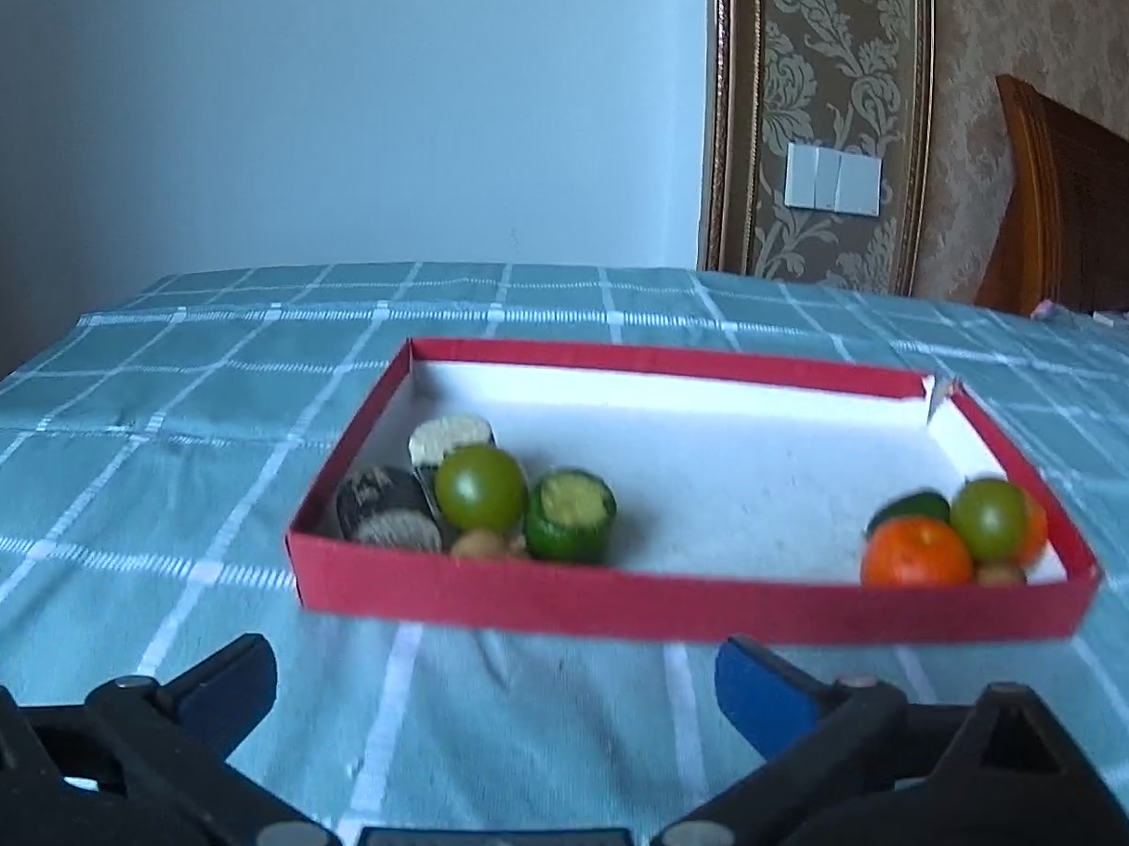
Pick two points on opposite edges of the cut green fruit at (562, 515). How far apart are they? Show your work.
True span ~ 3.0 cm
Endpoints: (526, 510), (612, 522)
Apparent span = sqrt((612 - 526)**2 + (522 - 510)**2) = 87 px
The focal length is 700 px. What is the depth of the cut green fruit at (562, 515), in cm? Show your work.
Depth = focal length * true span / apparent span = 700 * 3.0 / 87 = 24.1 cm
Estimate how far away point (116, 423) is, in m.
0.361
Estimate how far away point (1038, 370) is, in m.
0.462
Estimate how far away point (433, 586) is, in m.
0.218
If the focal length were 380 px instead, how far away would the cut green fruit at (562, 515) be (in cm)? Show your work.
Depth = focal length * true span / apparent span = 380 * 3.0 / 87 = 13.1 cm
